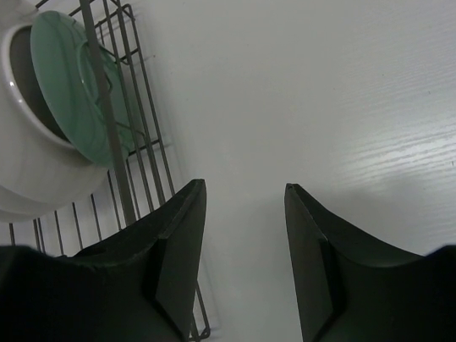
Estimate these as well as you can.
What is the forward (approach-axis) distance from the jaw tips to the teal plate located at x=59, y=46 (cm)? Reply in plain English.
In the pointing direction, the distance still to close between the jaws and the teal plate located at x=59, y=46 is 15.5 centimeters.
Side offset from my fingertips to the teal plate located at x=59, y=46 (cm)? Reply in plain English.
The lateral shift required before the jaws line up with the teal plate located at x=59, y=46 is 14.9 centimeters left.
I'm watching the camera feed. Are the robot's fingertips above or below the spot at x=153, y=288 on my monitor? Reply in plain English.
In the picture, the robot's fingertips are above the spot at x=153, y=288.
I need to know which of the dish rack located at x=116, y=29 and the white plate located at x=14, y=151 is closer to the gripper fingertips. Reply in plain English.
From the fingertips, the nearer of the dish rack located at x=116, y=29 and the white plate located at x=14, y=151 is the white plate.
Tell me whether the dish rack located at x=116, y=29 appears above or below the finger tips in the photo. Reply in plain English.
In the photo, the dish rack located at x=116, y=29 is above the finger tips.
